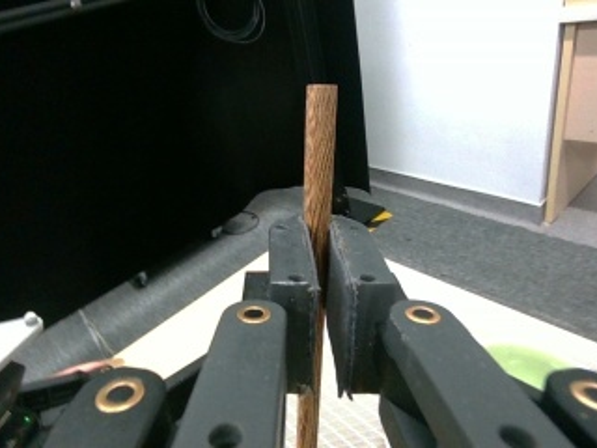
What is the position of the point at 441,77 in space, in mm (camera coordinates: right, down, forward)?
(524, -539, 1509)

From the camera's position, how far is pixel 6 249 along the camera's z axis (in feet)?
3.903

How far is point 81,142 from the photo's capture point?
1.227m

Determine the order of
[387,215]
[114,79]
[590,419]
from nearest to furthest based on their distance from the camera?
[590,419] → [114,79] → [387,215]

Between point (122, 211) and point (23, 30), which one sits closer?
point (23, 30)

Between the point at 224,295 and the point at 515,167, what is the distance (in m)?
1.285

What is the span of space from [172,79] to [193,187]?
410mm

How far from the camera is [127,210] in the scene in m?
1.417

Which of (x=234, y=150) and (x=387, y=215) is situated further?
(x=387, y=215)

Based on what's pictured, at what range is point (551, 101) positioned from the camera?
4.191ft

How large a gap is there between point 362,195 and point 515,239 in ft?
2.278

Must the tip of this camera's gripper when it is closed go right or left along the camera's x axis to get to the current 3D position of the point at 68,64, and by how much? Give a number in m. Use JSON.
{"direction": "left", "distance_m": 0.665}

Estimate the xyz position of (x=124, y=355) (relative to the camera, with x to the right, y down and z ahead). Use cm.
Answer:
(-22.9, 17.3, 52.1)

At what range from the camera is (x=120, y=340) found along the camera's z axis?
1.410 meters

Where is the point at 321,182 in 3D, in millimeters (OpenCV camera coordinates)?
(5, -10, 97)

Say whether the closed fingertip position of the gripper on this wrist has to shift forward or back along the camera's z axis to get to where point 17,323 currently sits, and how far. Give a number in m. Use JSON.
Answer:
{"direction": "forward", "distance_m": 0.075}

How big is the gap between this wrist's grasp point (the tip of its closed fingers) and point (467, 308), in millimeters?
412

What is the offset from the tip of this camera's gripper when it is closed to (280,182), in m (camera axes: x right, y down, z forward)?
(-0.087, -0.200, 1.760)

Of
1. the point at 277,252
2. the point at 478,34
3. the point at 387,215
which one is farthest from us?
the point at 387,215

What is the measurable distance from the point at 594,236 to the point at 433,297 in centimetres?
119.8

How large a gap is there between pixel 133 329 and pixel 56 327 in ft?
1.174

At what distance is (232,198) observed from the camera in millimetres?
1719

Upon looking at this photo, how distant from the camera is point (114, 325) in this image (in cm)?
148.0

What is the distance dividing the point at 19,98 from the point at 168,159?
49.6cm

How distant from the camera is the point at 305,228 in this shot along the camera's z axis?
9.9 cm

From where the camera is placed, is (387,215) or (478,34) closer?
(478,34)

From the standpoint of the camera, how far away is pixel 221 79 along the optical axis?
147.5 centimetres
